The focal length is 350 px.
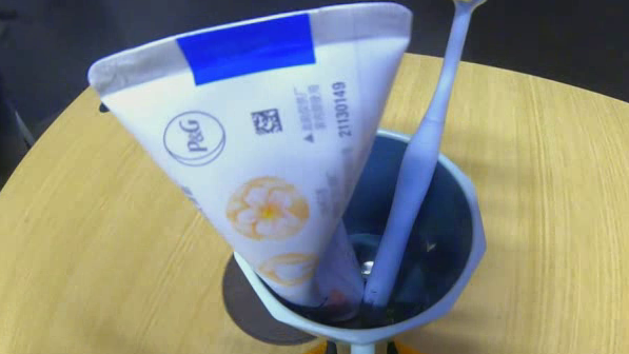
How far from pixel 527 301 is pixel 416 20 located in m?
0.317

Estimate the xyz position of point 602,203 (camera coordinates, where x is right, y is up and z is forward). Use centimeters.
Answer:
(21.9, -1.9, 19.0)

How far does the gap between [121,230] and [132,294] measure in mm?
75

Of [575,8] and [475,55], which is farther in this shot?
[475,55]

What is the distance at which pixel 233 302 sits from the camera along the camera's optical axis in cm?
21.0

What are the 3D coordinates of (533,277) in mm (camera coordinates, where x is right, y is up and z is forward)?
(138, -71, 173)

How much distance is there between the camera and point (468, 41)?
31.0cm

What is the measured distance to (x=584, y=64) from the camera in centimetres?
25.1

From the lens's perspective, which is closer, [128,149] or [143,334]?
[143,334]

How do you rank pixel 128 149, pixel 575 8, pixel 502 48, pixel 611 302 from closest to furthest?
pixel 611 302, pixel 575 8, pixel 502 48, pixel 128 149

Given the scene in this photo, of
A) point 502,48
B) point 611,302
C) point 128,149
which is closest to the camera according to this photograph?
point 611,302

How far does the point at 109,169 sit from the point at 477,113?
0.391m

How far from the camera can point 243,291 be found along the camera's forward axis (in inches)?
8.44

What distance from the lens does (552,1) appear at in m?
0.210

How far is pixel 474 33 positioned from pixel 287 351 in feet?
1.189

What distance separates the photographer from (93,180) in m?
0.334

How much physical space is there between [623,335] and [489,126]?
0.219 m

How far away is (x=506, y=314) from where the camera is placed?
0.164 meters

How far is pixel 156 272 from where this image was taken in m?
0.240

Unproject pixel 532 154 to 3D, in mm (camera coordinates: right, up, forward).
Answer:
(175, 24, 233)

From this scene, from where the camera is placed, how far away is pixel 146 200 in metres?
0.293

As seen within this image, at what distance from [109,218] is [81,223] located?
46mm

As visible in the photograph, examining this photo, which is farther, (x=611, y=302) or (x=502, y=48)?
(x=502, y=48)
